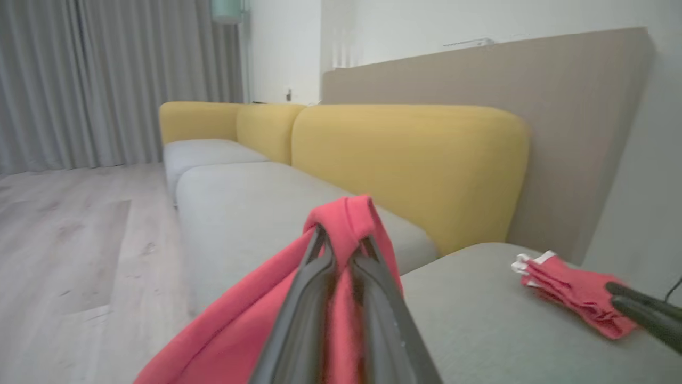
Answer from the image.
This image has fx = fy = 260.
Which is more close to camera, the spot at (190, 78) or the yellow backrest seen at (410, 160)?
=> The yellow backrest seen at (410, 160) is closer.
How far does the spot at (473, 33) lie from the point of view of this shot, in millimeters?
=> Estimated at 1145 mm.
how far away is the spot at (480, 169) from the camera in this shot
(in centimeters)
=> About 66.8 cm.
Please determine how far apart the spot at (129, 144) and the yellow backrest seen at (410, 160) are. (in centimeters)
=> 311.7 cm or so.
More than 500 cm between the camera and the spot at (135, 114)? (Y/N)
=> N
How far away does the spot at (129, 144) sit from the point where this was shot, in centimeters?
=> 267.8 cm from the camera.
